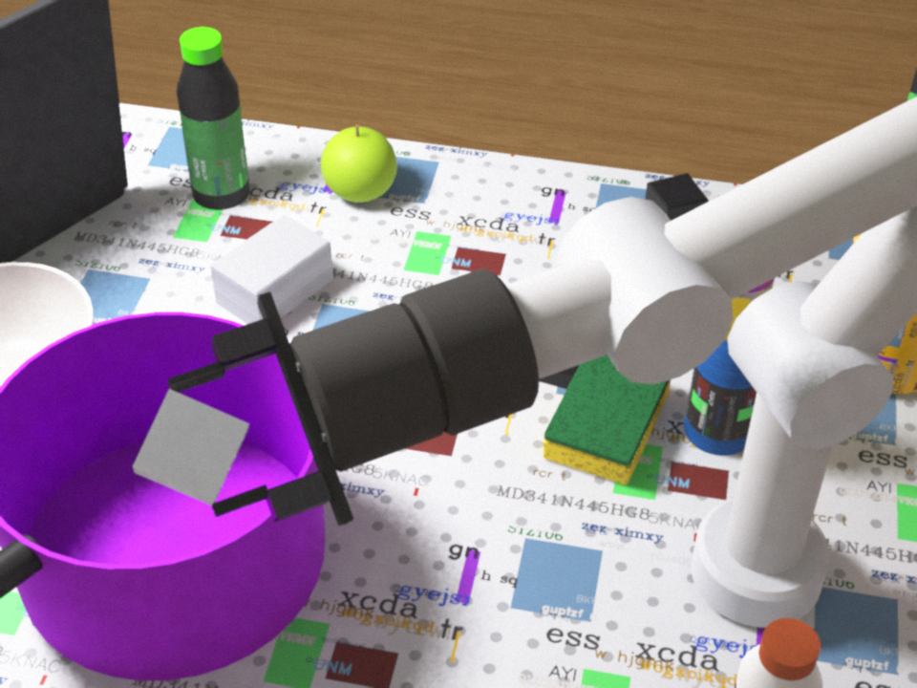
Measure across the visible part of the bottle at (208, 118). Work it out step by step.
Real size: about 4.6 cm
Edge pixels: (181, 122), (241, 115)
Apparent size = sqrt((241 - 181)^2 + (122 - 115)^2) = 60 px
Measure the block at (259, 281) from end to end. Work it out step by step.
Real size: about 9.0 cm
Edge pixels: (222, 307), (323, 238)
Apparent size = sqrt((323 - 222)^2 + (307 - 238)^2) = 122 px
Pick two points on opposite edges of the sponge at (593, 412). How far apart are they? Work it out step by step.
Real size: about 6.5 cm
Edge pixels: (561, 398), (647, 437)
Apparent size = sqrt((647 - 561)^2 + (437 - 398)^2) = 94 px
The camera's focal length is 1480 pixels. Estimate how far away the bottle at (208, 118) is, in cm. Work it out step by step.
Depth = focal length * real size / apparent size = 1480 * 4.6 / 60 = 113.5 cm
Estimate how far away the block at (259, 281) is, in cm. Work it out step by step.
Depth = focal length * real size / apparent size = 1480 * 9.0 / 122 = 109.2 cm
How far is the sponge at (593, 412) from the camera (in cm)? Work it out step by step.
Depth = focal length * real size / apparent size = 1480 * 6.5 / 94 = 102.3 cm
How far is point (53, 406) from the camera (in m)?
0.940
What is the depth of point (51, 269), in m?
1.052
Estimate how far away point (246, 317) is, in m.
1.087
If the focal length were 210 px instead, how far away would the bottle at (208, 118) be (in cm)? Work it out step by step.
Depth = focal length * real size / apparent size = 210 * 4.6 / 60 = 16.1 cm
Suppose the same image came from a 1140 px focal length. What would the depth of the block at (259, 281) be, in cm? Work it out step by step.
Depth = focal length * real size / apparent size = 1140 * 9.0 / 122 = 84.1 cm
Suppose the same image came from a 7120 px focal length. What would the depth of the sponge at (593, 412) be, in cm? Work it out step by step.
Depth = focal length * real size / apparent size = 7120 * 6.5 / 94 = 492.3 cm
